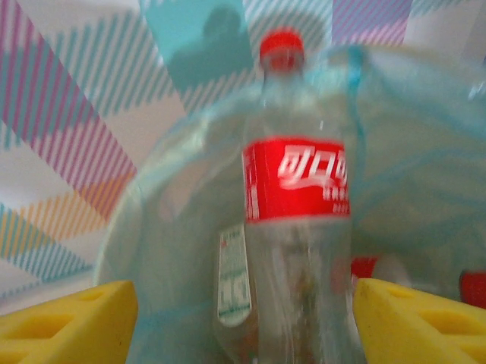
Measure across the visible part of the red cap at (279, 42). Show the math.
Physical size ≈ 2.8 cm
Edges: (261, 44), (301, 40)
Size in the image = √((301 - 261)² + (44 - 40)²) = 40 px
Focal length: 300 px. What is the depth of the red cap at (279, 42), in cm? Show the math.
Distance from the camera = focal length · physical size / size in the image = 300 · 2.8 / 40 = 21.0 cm
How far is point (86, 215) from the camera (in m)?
0.430
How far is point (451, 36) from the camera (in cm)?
35.0
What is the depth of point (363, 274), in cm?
27.2
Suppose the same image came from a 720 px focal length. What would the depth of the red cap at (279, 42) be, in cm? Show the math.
Distance from the camera = focal length · physical size / size in the image = 720 · 2.8 / 40 = 50.4 cm
